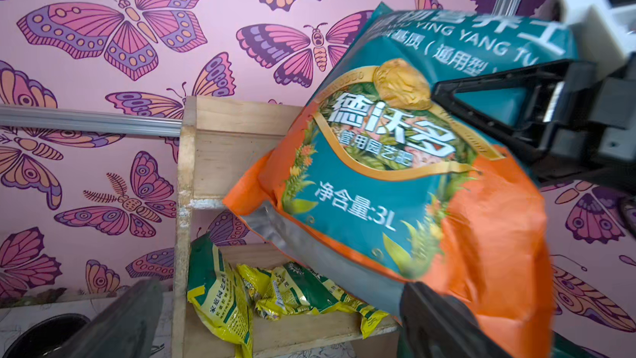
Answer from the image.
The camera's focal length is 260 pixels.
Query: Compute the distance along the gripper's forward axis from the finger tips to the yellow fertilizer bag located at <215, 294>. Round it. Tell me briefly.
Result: 13 centimetres from the fingertips.
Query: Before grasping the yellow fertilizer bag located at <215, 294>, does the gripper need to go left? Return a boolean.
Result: True
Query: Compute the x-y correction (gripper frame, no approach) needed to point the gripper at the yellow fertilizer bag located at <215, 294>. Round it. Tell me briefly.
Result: You'd move 8 centimetres to the left and 19 centimetres down.
